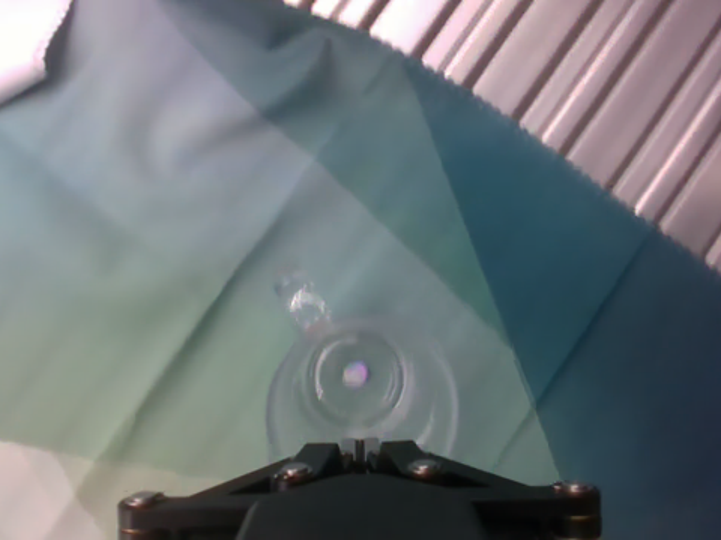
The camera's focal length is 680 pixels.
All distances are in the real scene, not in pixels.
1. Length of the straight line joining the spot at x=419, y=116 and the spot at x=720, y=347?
10.2 inches
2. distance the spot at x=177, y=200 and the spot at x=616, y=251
11.7 inches
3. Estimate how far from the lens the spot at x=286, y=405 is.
17.7 inches
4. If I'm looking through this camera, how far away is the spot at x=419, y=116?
17.9 inches
